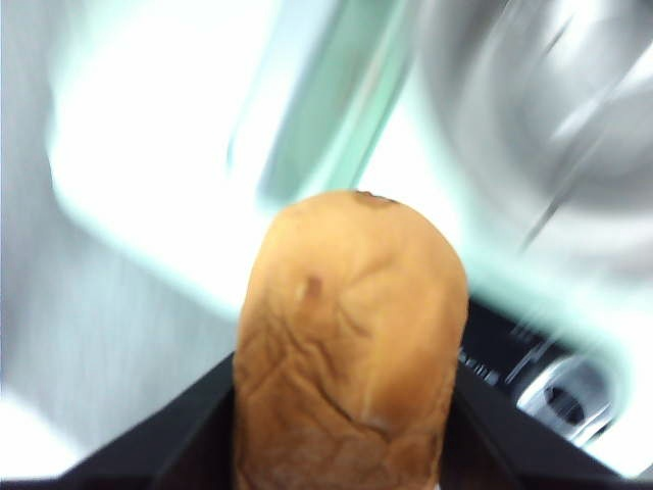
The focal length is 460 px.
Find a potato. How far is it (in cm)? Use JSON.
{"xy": [352, 342], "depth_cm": 7.9}
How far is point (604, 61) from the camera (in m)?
0.188
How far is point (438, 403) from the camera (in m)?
0.082
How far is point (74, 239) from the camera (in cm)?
36.8
